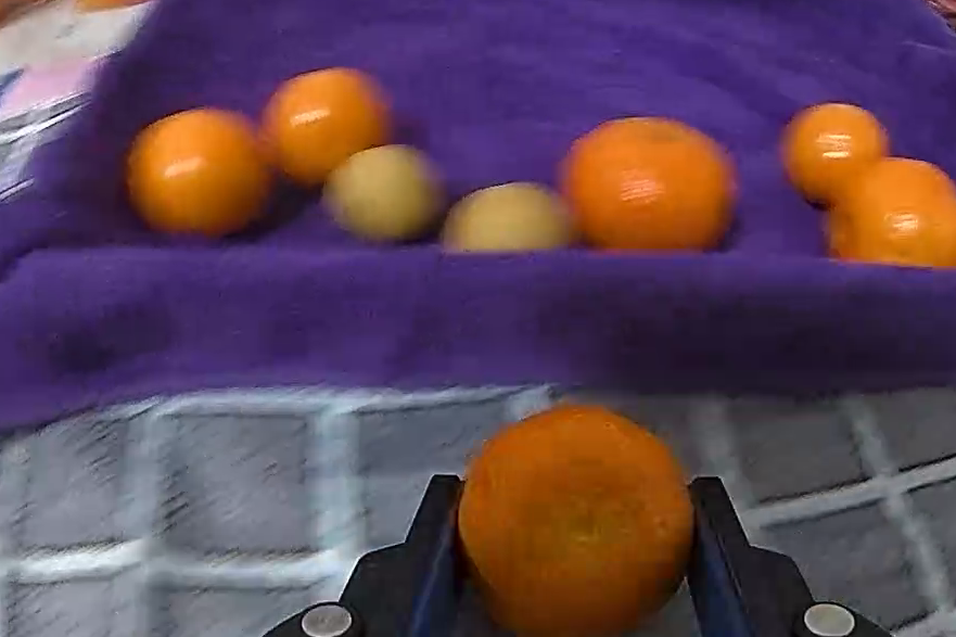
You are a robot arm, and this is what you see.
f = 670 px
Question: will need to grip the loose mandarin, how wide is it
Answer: Approx. 3.8 cm

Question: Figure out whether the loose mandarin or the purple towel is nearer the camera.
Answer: The loose mandarin

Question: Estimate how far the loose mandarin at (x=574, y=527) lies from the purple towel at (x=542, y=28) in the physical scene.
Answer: Approx. 20.8 cm

